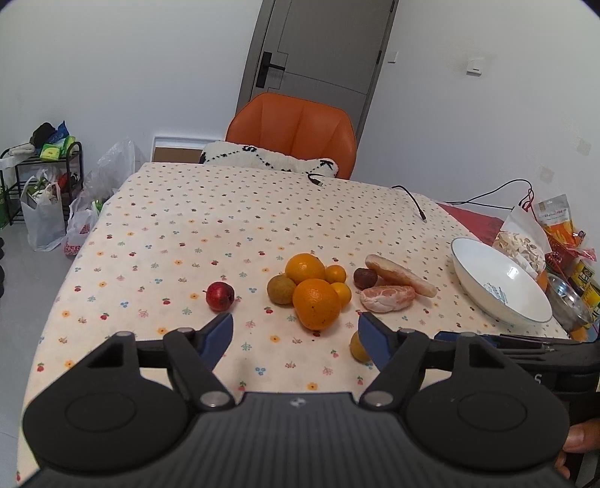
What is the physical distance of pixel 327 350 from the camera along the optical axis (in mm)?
215

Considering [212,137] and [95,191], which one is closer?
[95,191]

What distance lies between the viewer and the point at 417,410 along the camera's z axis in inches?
2.06

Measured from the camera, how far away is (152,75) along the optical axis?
122.2cm

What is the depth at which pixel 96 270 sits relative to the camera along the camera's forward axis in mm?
216

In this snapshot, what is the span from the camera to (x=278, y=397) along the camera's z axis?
60 millimetres

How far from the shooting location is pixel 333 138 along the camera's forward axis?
0.959 meters

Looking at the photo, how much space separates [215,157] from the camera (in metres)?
0.858

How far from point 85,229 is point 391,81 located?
195.7 centimetres

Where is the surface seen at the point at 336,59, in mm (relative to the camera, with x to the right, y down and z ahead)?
(248, -1230, 1479)

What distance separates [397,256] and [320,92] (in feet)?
5.215

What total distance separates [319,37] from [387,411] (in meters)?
1.892

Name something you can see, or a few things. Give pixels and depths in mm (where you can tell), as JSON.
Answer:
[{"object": "white bowl", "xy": [499, 282], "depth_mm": 381}, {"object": "brown round fruit", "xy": [281, 289], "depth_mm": 238}, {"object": "flowered tablecloth", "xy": [188, 225], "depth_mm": 320}, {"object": "dark red fruit", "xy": [365, 279], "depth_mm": 289}, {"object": "small red fruit", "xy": [220, 295], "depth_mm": 213}, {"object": "metal bowl", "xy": [568, 300]}]

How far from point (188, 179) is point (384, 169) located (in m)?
1.429

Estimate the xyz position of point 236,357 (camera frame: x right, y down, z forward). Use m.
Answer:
(-0.045, 0.077, 0.189)

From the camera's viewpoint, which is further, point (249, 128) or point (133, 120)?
point (133, 120)

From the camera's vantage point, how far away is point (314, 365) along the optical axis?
200 mm

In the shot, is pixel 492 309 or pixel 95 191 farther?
pixel 95 191
